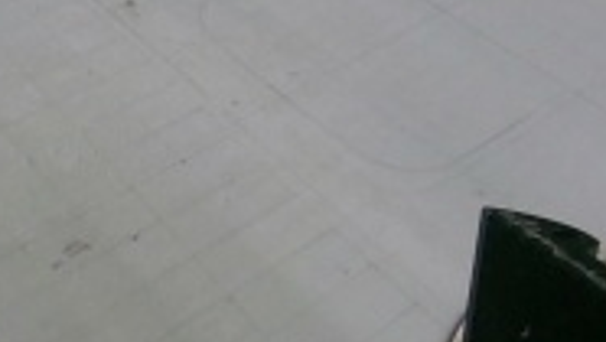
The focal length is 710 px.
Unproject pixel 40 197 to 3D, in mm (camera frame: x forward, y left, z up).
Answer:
(252, 97, -9)

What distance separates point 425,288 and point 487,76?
11.8 centimetres

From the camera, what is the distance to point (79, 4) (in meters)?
0.333

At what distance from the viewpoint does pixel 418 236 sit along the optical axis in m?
0.263

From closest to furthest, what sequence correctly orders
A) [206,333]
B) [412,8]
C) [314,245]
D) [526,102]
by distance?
[206,333]
[314,245]
[526,102]
[412,8]

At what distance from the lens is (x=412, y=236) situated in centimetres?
26.3

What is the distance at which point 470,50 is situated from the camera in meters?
0.339

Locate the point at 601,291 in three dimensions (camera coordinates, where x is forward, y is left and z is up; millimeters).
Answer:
(85, -32, -13)

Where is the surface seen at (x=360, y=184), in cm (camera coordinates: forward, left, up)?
(27.7, -2.0, -0.5)

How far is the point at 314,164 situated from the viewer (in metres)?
0.281

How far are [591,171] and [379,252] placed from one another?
94 millimetres

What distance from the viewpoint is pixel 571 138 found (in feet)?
1.008

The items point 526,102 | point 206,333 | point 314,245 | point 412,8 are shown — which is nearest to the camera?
point 206,333

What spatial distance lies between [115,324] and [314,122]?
12.1 centimetres

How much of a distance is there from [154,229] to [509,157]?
0.461 ft

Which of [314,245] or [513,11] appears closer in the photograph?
[314,245]

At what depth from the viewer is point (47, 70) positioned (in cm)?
30.0

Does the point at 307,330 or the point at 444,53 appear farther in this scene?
the point at 444,53

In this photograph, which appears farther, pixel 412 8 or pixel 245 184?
pixel 412 8

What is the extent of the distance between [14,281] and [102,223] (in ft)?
0.126

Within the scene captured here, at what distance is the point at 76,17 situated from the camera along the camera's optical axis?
327 millimetres

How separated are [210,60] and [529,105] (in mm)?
133

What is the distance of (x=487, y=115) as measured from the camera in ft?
1.020
